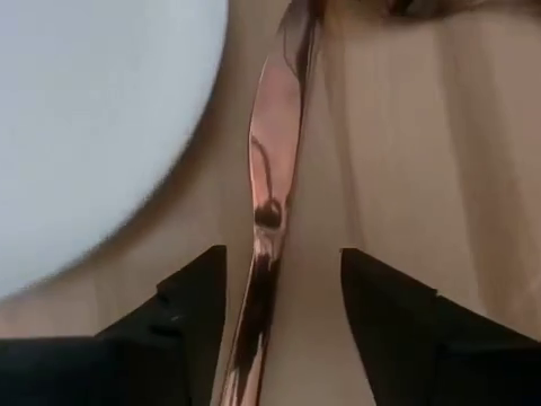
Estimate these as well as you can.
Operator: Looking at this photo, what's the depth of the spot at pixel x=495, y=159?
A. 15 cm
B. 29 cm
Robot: A
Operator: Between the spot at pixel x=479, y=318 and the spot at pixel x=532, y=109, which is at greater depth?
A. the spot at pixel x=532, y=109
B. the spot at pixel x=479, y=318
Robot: A
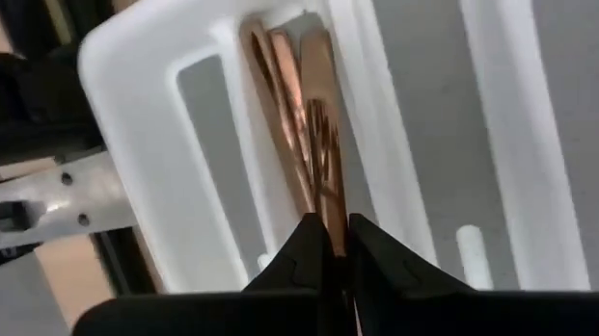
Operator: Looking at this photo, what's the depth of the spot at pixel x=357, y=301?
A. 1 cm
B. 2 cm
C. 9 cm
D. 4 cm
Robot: C
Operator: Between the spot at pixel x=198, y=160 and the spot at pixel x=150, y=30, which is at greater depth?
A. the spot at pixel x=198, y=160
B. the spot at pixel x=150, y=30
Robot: A
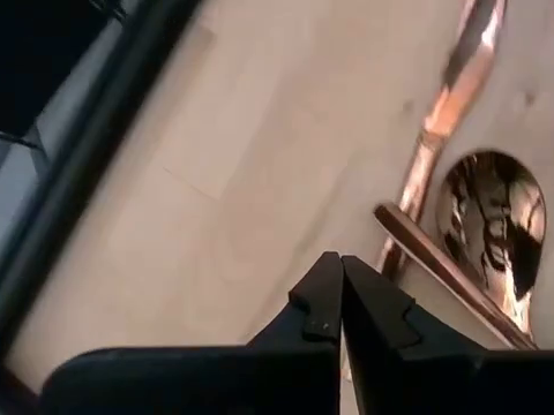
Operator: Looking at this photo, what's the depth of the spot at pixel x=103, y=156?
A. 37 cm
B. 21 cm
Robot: B
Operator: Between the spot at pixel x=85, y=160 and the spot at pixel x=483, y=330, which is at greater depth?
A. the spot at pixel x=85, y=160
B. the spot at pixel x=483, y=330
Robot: A
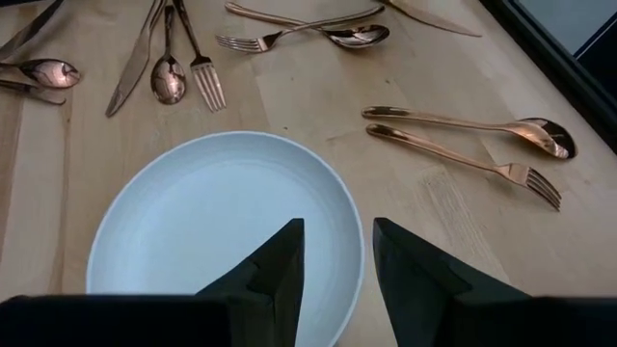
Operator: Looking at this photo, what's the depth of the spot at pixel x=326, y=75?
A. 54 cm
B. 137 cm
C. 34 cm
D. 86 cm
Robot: C
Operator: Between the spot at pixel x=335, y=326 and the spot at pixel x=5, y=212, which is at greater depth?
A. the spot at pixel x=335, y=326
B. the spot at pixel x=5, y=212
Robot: B
